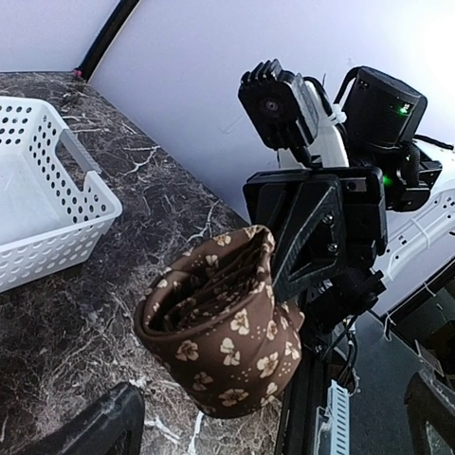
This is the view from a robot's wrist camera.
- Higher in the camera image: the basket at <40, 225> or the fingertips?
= the basket at <40, 225>
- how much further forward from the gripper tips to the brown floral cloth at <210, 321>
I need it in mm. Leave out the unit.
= 30
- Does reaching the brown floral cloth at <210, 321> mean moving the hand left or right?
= left
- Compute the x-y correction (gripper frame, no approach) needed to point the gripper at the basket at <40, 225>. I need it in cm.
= 25.7 to the left, 3.1 down
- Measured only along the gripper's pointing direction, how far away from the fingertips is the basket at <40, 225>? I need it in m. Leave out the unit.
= 0.212
